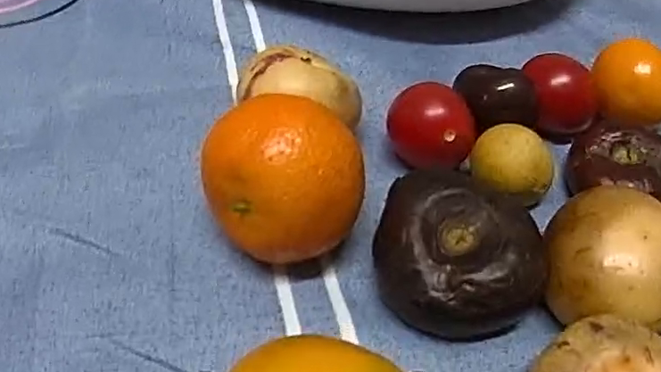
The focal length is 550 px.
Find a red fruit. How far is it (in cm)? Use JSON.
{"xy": [430, 120], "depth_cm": 15.8}
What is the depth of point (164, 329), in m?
0.14
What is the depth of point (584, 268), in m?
0.12
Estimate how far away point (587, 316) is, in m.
0.12
